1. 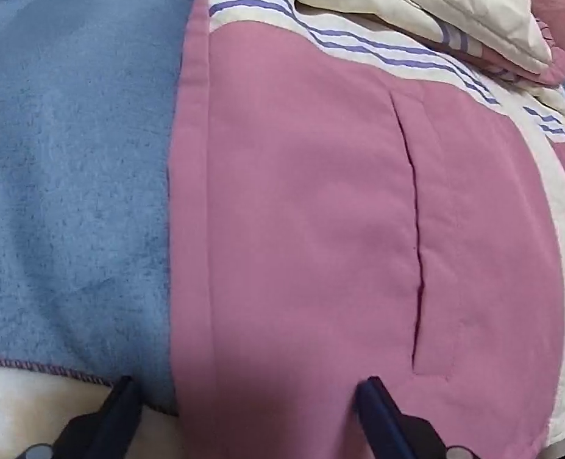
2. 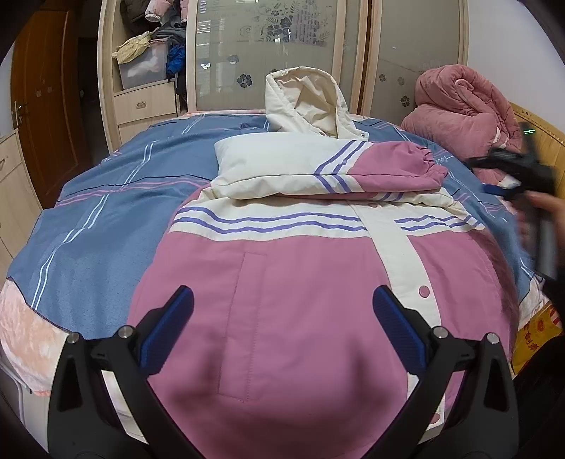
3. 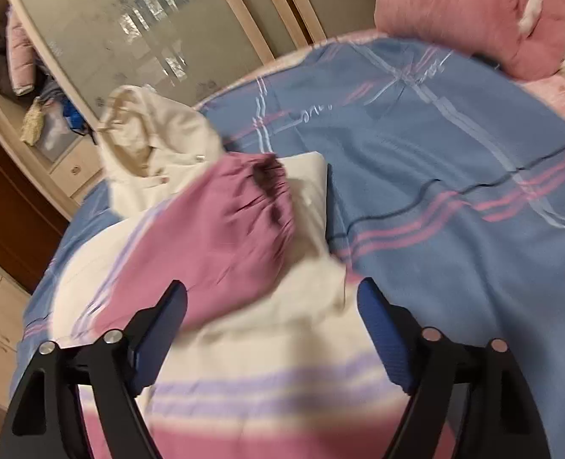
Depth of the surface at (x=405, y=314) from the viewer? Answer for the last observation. ~8.5 centimeters
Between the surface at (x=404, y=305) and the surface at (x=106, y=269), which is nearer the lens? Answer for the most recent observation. the surface at (x=404, y=305)
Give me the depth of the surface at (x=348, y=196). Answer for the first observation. ~13.0 centimeters
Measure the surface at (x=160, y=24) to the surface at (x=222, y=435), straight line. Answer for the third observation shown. ~112.8 centimeters
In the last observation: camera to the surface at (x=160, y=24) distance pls ~67.3 centimeters
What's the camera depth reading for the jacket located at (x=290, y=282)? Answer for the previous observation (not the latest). ~19.1 centimeters
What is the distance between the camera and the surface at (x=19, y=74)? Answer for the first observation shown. ~12.1 centimeters
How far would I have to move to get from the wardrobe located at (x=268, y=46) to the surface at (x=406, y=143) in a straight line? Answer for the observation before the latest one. ~92.1 centimeters
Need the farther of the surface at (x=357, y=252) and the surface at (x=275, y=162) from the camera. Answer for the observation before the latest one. the surface at (x=275, y=162)
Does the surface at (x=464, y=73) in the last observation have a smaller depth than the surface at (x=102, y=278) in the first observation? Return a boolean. false
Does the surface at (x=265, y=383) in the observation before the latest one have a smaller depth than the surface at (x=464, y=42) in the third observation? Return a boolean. true
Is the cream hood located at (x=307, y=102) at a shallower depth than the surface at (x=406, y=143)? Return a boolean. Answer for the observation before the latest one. false
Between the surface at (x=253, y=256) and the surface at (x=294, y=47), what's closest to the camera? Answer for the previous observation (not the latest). the surface at (x=253, y=256)
